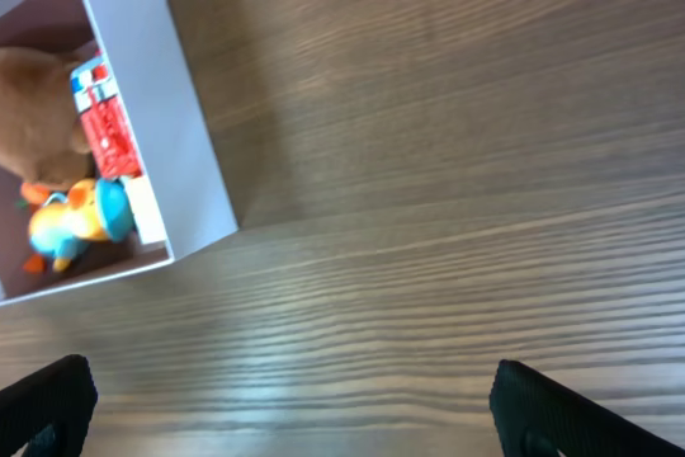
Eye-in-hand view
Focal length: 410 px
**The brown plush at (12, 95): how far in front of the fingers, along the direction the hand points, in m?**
Roughly 0.218 meters.

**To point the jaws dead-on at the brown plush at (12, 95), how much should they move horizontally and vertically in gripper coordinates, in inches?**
Left: 7.6 inches; up: 1.5 inches.

